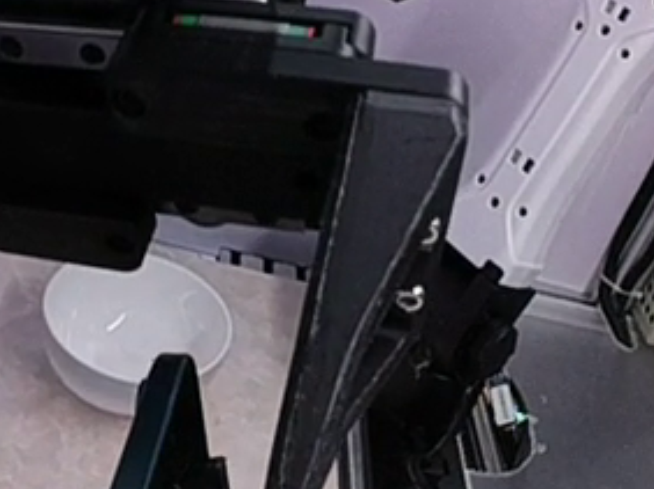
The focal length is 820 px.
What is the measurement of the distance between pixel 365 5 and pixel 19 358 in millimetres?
379

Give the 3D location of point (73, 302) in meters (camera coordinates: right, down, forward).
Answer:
(-0.158, 0.037, 0.496)

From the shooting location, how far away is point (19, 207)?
188 mm

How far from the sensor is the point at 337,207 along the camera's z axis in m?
0.138

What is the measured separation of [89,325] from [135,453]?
36.8 cm

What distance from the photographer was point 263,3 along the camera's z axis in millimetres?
167

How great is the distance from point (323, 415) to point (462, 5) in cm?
57.3

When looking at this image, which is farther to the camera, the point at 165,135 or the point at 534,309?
the point at 534,309

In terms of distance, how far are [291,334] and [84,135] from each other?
0.454 meters

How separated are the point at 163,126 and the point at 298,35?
0.107ft

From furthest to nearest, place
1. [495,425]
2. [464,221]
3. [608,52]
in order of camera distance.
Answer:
[495,425], [464,221], [608,52]

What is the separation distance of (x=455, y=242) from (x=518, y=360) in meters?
0.244

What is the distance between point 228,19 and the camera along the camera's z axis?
0.163 metres

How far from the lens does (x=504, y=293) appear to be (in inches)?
19.00

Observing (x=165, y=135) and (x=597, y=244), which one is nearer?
(x=165, y=135)

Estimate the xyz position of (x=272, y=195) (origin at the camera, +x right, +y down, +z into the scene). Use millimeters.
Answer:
(-12, -11, 181)

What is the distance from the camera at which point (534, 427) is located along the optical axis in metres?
0.618

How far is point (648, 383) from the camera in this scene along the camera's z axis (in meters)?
0.722

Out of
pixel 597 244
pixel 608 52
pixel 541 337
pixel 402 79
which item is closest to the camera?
pixel 402 79

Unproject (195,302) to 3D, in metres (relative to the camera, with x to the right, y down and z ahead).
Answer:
(-0.085, 0.038, 0.530)

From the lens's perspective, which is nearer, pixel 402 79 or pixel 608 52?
pixel 402 79

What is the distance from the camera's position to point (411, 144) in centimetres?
14.3

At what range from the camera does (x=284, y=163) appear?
173 millimetres
